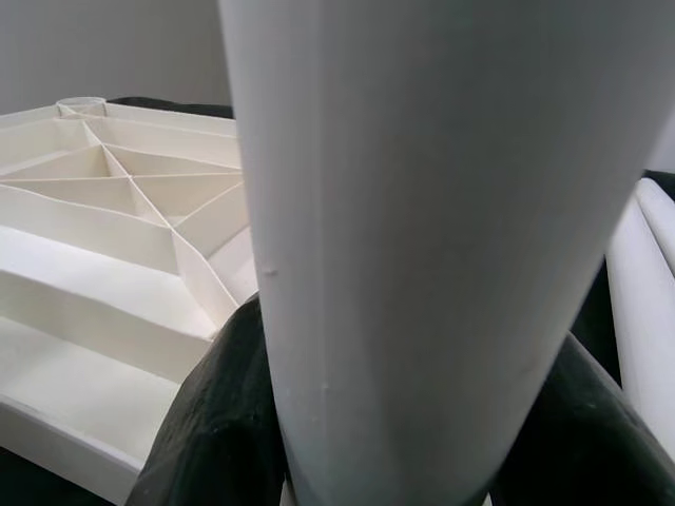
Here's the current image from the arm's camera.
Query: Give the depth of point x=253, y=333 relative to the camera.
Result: 6.8 centimetres
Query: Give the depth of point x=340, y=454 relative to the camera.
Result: 5.8 centimetres
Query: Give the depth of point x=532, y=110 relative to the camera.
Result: 4.3 centimetres
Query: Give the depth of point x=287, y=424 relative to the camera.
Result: 6.1 centimetres
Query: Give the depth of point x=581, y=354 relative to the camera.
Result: 6.4 centimetres
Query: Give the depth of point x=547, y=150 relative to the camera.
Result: 4.5 centimetres
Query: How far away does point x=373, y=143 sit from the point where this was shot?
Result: 4.7 centimetres
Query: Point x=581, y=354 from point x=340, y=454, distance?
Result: 3.9 centimetres
